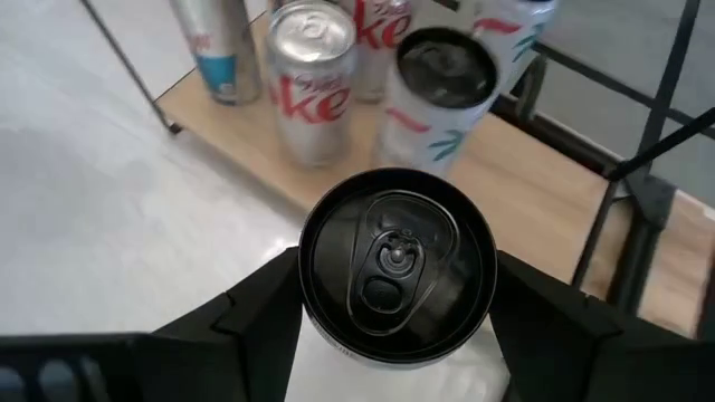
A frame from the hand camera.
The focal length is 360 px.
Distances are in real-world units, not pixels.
[request] Can you measure the spot at pixel column 247, row 290 to the spot at pixel column 335, row 139?
[reply] The distance is about 23 cm.
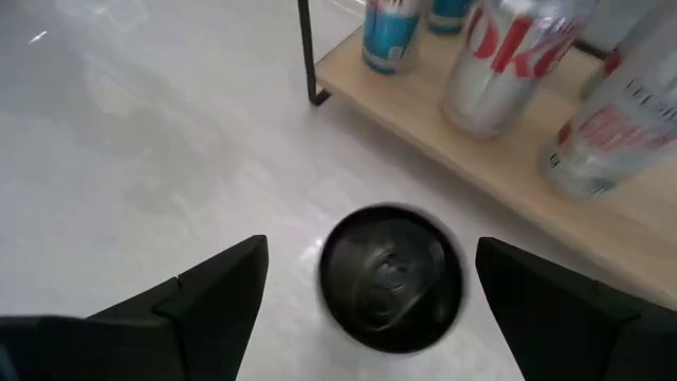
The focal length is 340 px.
[request] Can you measure the spot at pixel column 640, row 315 to the spot at pixel column 314, row 179?
[reply] The distance is about 27 cm.
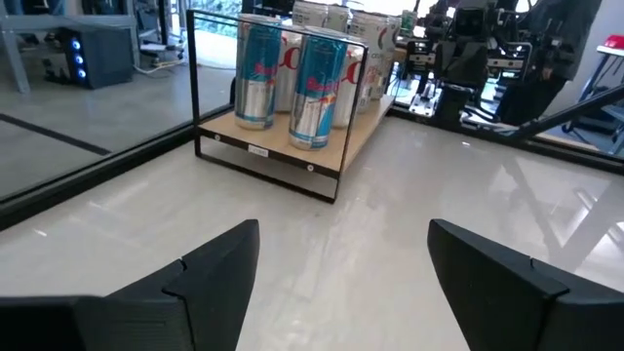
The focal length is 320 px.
[request] Can you measure the spot at pixel column 257, row 173 to the spot at pixel column 283, row 70?
[reply] The distance is about 14 cm.
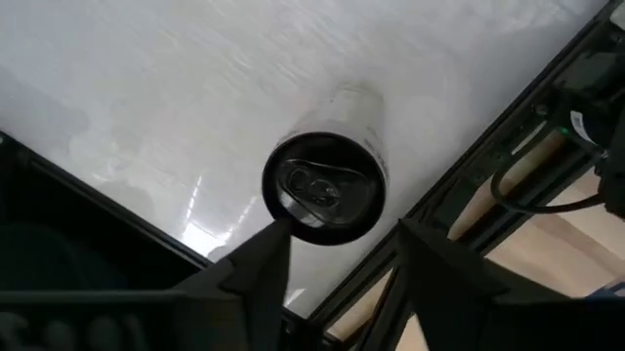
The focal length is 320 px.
[request] Can you measure the spot at pixel column 23, row 169 to the spot at pixel column 398, row 151?
[reply] The distance is about 39 cm.
